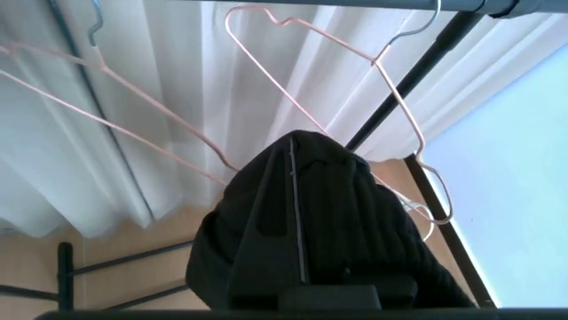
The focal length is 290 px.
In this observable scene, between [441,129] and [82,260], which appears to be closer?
[82,260]

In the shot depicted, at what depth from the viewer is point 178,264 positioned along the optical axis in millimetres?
1192

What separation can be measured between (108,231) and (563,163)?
1.754 meters

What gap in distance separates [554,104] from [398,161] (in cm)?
79.1

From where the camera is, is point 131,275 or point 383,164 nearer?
point 131,275

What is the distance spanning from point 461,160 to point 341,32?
1.113m

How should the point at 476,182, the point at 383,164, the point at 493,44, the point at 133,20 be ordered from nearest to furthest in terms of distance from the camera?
the point at 133,20
the point at 493,44
the point at 476,182
the point at 383,164

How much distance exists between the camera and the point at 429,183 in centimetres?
161.3

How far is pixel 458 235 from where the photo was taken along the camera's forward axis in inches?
58.68

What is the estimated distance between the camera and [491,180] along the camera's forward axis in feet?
4.223

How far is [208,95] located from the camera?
669 millimetres

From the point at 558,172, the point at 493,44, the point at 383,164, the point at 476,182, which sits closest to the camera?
the point at 493,44

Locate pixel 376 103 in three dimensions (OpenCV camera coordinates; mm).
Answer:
(323, -188, 969)

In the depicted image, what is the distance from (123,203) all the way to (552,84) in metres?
1.592

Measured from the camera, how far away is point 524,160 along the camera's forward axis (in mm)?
1152

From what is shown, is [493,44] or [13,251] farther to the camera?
[13,251]

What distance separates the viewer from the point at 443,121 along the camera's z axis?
132.8 centimetres

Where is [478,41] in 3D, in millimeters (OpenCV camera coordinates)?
(565, -335, 814)

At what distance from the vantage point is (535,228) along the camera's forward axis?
1152 mm

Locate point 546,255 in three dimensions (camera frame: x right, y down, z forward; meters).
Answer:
(1.057, 0.380, 1.136)

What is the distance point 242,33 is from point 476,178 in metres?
1.309

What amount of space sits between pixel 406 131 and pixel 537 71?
502 mm

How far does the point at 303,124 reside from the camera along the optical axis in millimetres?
999
